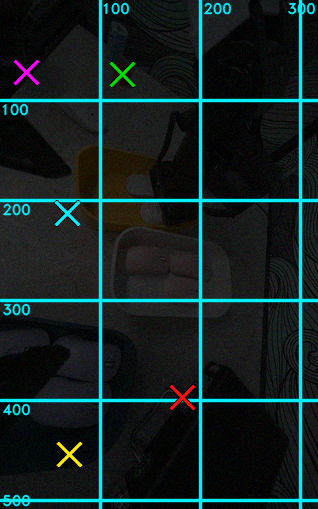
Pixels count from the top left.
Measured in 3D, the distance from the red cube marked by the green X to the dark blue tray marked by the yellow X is 30 inches.
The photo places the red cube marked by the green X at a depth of 18 inches.
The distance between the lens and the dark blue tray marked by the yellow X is 9 inches.
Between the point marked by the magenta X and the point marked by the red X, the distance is 29 inches.
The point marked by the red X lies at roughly 13 inches from the camera.
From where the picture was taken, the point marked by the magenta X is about 15 inches away.
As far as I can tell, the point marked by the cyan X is 14 inches from the camera.
